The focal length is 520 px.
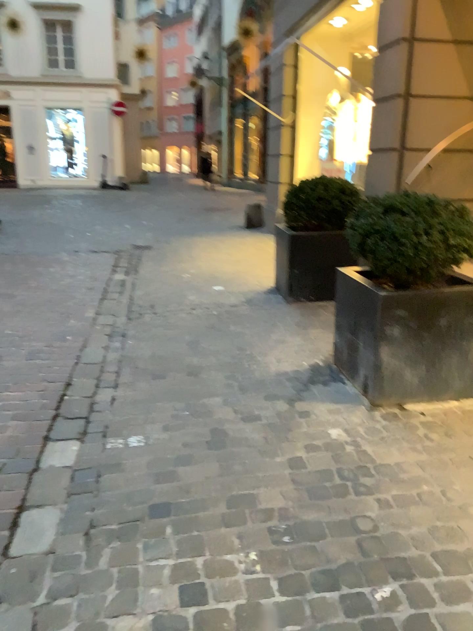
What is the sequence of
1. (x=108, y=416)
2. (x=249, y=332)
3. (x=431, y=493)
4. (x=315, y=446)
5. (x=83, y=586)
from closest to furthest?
(x=83, y=586) → (x=431, y=493) → (x=315, y=446) → (x=108, y=416) → (x=249, y=332)

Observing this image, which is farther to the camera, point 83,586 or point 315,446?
point 315,446

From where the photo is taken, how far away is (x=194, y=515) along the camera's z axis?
1873mm

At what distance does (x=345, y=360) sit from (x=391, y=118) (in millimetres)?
2270

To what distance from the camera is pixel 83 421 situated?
2.56 metres

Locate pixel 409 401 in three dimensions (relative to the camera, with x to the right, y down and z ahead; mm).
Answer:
(892, 479, 2682)

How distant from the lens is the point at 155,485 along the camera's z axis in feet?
6.74

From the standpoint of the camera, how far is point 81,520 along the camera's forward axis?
1.86m

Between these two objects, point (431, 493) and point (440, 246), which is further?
point (440, 246)

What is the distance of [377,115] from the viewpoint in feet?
14.3

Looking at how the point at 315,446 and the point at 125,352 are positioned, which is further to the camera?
the point at 125,352

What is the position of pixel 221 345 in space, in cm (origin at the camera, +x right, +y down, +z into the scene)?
(-9, 25, 353)

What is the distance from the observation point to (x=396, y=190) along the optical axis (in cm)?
427

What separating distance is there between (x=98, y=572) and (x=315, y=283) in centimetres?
321

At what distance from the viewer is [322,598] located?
5.00 ft

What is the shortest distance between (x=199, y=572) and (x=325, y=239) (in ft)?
10.3

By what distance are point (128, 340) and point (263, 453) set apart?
1.67m

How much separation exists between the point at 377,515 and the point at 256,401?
3.28 feet

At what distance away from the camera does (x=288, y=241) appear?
14.3 feet

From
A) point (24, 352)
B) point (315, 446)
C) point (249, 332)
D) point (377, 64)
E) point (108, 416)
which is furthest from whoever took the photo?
point (377, 64)

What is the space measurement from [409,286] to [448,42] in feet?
8.28

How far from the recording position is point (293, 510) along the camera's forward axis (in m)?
1.89

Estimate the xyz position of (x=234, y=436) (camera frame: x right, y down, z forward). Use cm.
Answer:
(-1, 59, 241)
